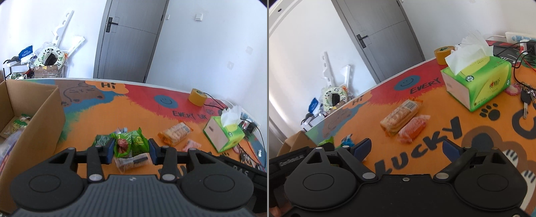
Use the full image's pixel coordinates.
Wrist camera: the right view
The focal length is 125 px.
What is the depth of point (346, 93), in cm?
156.5
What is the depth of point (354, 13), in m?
1.267
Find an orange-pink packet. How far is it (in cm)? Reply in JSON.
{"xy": [412, 128], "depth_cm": 21.8}
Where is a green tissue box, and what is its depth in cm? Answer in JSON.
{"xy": [477, 81], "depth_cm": 17.4}
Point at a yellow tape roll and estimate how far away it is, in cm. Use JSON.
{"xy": [443, 53], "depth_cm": 38.8}
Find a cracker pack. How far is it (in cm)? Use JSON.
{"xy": [401, 115], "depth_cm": 25.1}
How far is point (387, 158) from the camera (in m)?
0.210
